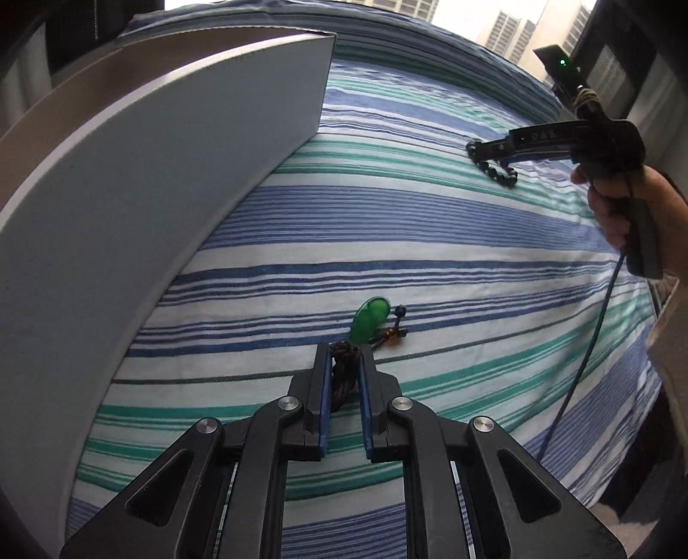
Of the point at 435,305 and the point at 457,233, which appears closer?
the point at 435,305

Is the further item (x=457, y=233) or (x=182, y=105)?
(x=457, y=233)

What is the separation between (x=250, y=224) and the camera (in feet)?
0.51

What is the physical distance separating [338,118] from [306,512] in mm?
316

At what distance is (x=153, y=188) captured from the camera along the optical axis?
8.5 centimetres

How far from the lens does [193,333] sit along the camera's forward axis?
11.8 cm

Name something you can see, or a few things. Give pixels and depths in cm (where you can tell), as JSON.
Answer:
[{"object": "bracelet", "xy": [499, 170]}, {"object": "green pendant", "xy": [369, 320], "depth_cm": 13.0}, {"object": "blue cable", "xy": [592, 345]}, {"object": "grey box", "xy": [142, 193], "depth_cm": 8.0}]

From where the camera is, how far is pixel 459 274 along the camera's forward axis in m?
0.17

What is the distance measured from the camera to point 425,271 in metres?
0.16

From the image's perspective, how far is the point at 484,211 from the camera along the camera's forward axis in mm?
212

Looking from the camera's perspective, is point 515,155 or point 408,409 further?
point 515,155

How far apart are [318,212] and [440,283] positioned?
0.301 ft

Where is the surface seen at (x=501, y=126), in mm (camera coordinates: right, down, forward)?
(296, -294, 363)

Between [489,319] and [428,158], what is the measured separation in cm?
17.0

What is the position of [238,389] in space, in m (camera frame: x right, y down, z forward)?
(-0.049, 0.049, 0.111)

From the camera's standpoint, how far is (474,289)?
16.5 cm

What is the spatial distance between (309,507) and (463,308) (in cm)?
14.3

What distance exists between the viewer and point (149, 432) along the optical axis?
0.290 ft
